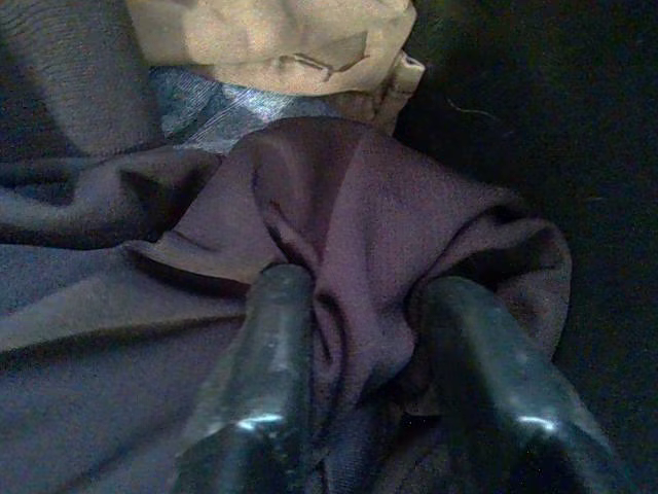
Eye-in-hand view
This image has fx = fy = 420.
Along the camera's viewing axis, the spot at pixel 424,207 is 10 cm out.
Of the spot at pixel 260,363 and the spot at pixel 152,411, the more remote from the camera is the spot at pixel 152,411.
Measured point to point, the spot at pixel 565,308 and the spot at pixel 183,283 are 10 cm apart.
Going straight from the spot at pixel 424,207 to the spot at pixel 94,261 covers 8 cm.
